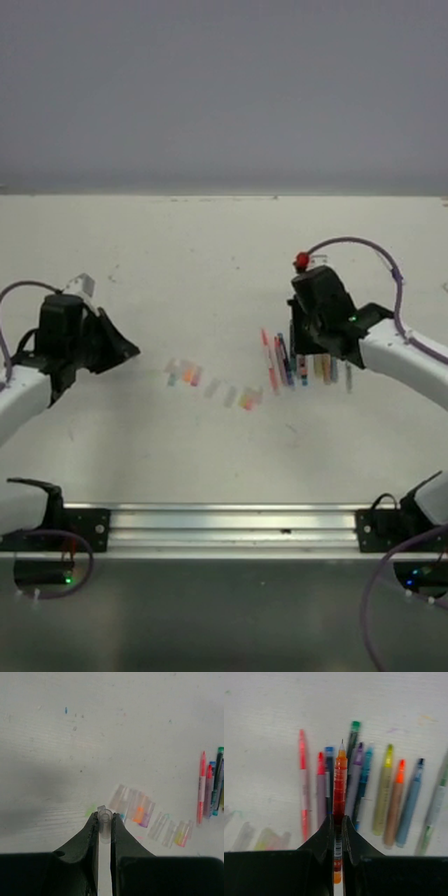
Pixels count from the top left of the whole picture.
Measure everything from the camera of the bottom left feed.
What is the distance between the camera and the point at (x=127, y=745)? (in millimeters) Approximately 231 millimeters
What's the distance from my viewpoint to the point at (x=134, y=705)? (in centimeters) Approximately 22.9 centimeters
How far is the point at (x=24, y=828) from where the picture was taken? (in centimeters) Approximately 17.8 centimeters
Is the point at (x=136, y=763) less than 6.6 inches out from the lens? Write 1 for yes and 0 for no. 0
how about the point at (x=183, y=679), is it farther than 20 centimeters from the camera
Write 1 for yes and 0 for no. 1
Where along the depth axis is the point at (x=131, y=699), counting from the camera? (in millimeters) Approximately 225 millimeters
